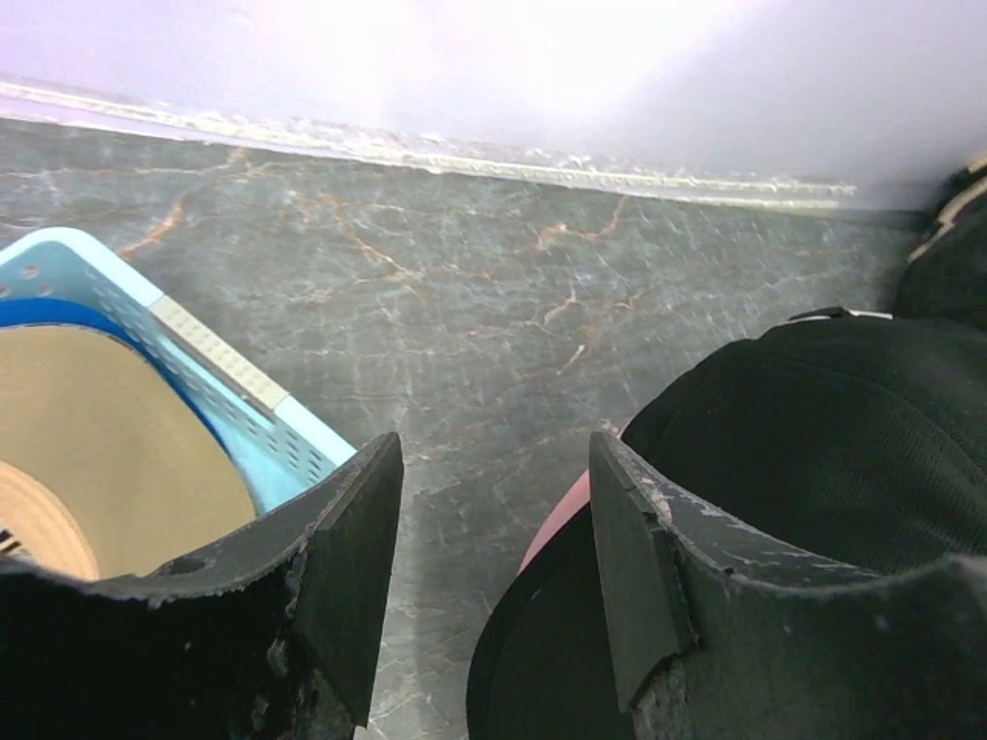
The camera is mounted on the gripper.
lateral offset of the tan hat at x=117, y=484 from the gripper fingers?
(1) right: 18.6 cm (2) left: 18.6 cm
=> 2
How far is it, along the gripper's heading, from the fingertips to the basket at x=275, y=440?
(1) 9.3 cm (2) 2.4 cm (3) 4.7 cm (4) 18.4 cm
=> 1
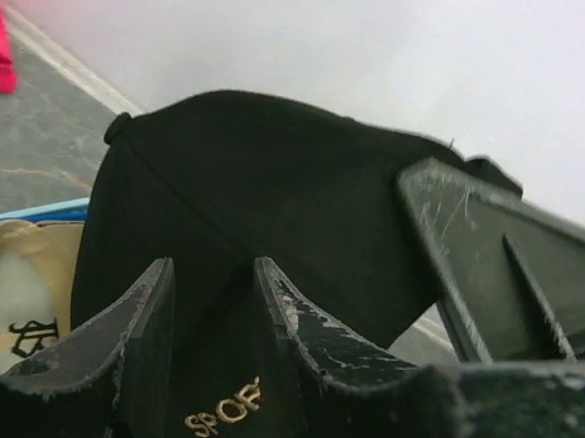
lateral offset of the tan hat at x=12, y=282 from the gripper fingers?
(1) left: 15.0 cm (2) right: 15.0 cm
=> 1
How far is it, along the gripper's heading, from the fingertips to the black hat at x=219, y=181?
(1) 1.3 cm (2) 3.1 cm (3) 4.8 cm (4) 2.0 cm
=> 2
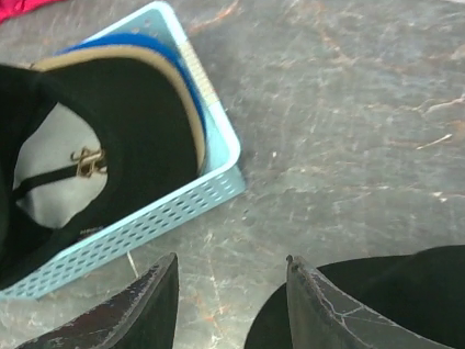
lateral offset of the basket at x=220, y=181 from the gripper fingers?
=> Left: 1.2 cm.
How far is it, along the gripper's heading, from the fingertips to the basket at x=220, y=181?
(1) 19.4 cm (2) 39.8 cm
=> 1
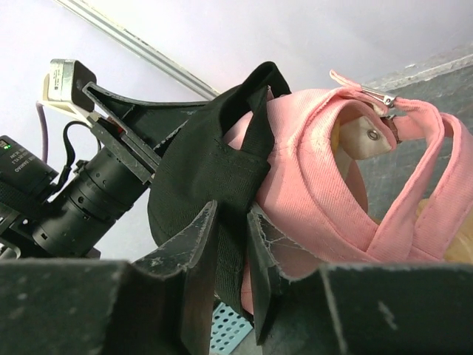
lateral offset of the pink hat at x=312, y=192 from the gripper fingers?
(1) left: 3.7 cm (2) right: 3.7 cm
=> 2
